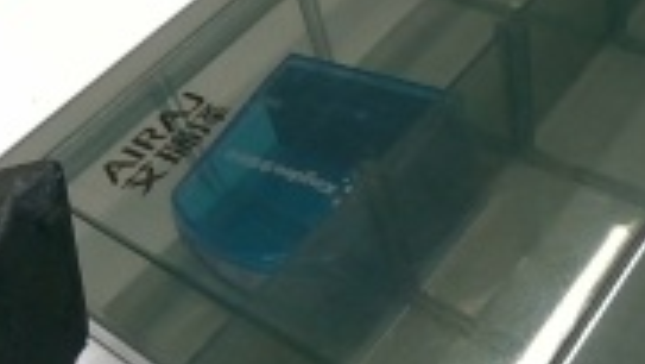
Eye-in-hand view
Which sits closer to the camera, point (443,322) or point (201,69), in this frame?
Point (443,322).
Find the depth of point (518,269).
0.167m.
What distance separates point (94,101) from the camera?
0.174m.
